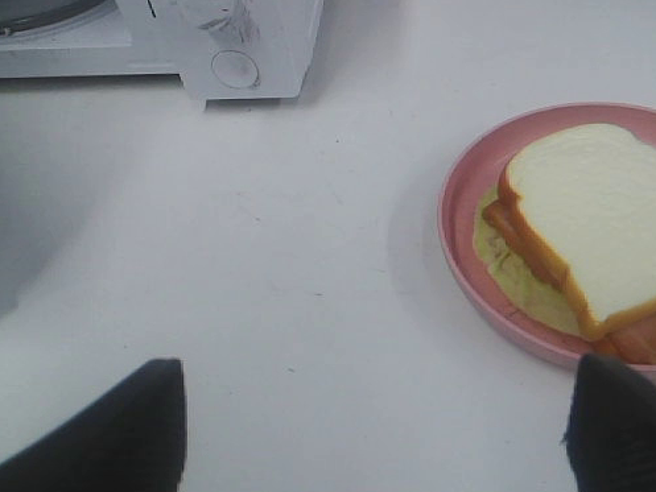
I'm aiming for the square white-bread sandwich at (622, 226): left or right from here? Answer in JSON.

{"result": "right"}

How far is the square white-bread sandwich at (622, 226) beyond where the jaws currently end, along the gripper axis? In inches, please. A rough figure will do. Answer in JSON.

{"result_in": 10}

